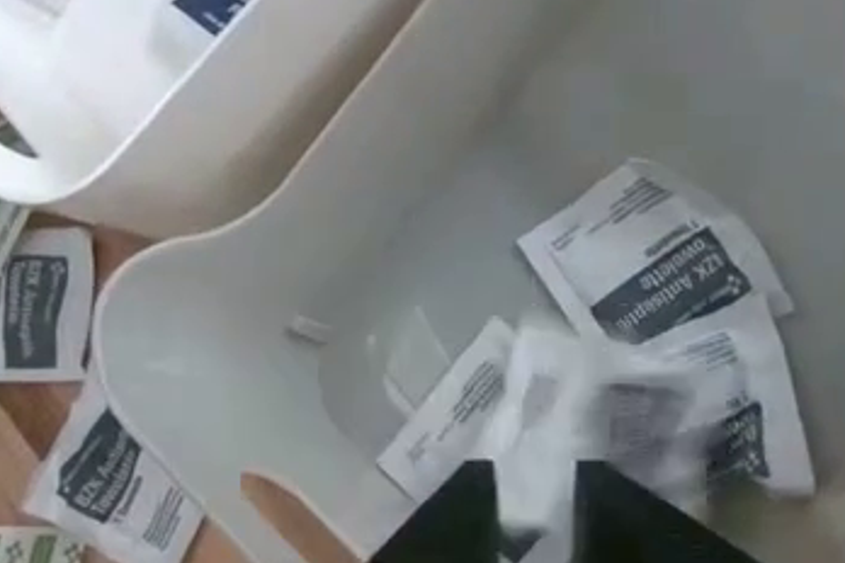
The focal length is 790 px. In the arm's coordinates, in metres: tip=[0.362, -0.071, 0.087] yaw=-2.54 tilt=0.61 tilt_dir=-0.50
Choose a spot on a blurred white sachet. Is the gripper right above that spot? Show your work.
Blurred white sachet: at (613, 411)
Going straight down, the gripper lands at: (623, 488)
Error right in the picture ≈ -0.001 m
Error up in the picture ≈ 0.019 m
Picture right, in the arm's axes = (cos(yaw), sin(yaw)) = (cos(-2.54), sin(-2.54)) = (-0.824, -0.566)
Picture up, in the arm's axes = (-sin(yaw), cos(yaw)) = (0.566, -0.824)
Move = error right * picture right + error up * picture up = -0.001 * (-0.824, -0.566) + 0.019 * (0.566, -0.824) = (0.012, -0.015) m
Goal = tip + move = (0.362, -0.071) + (0.012, -0.015) = (0.374, -0.086) m
Distance to move = sqrt(0.012^2 + (-0.015)^2) = 0.019 m
Lined up (within 0.02 m)? 0.019 < 0.02, so yes
